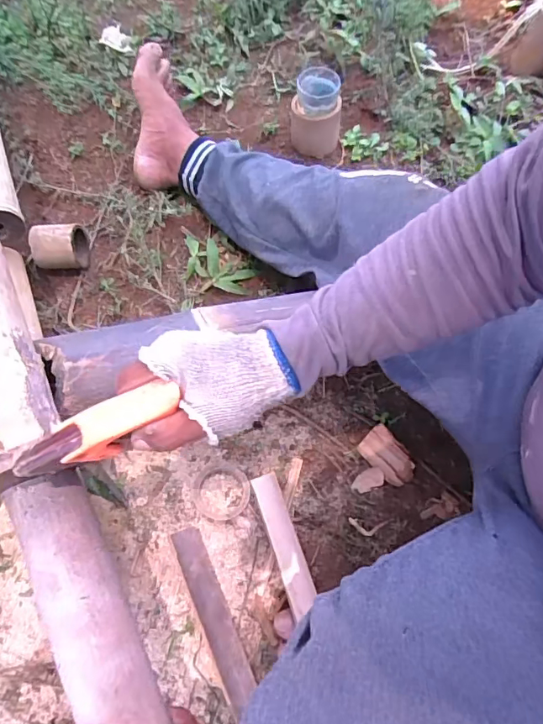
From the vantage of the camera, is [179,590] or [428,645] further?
[179,590]

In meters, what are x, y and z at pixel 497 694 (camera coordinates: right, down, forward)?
(0.087, 0.127, 0.188)

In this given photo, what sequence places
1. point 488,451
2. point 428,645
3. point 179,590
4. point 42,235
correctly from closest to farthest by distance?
point 428,645 < point 488,451 < point 179,590 < point 42,235

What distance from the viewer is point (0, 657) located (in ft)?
1.74

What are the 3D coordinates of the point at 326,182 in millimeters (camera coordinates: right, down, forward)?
(67, -217, 593)

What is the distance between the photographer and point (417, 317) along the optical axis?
0.35 metres

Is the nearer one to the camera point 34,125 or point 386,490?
point 386,490

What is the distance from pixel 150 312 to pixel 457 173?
21.29 inches

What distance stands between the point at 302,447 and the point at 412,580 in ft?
1.25

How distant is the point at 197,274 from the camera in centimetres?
71.2

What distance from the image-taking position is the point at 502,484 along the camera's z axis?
1.309 ft

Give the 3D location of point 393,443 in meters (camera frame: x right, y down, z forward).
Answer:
(0.155, 0.102, 0.619)

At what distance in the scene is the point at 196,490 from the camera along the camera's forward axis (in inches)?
23.84

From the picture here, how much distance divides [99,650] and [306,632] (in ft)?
0.74

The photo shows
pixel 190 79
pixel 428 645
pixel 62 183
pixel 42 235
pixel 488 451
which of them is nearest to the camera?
pixel 428 645

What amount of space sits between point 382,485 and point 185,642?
0.29m

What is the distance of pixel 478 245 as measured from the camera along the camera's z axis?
0.33 metres

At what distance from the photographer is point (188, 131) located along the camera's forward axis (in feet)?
2.42

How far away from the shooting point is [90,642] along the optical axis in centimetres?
38.8

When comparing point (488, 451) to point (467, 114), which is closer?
point (488, 451)

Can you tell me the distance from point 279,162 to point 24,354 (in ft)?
1.35

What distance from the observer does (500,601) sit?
0.771 feet

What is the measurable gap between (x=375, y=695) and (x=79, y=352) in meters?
0.43
